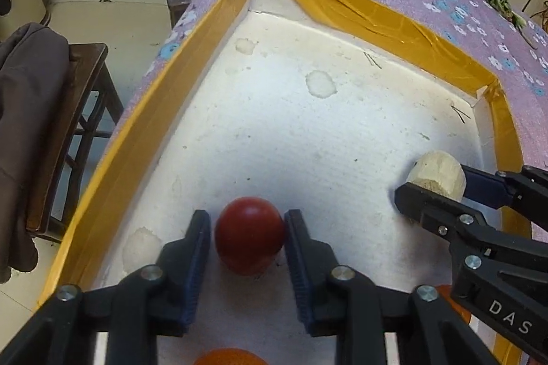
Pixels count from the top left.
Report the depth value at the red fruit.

~10.3 cm

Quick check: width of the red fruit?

~2.8 cm

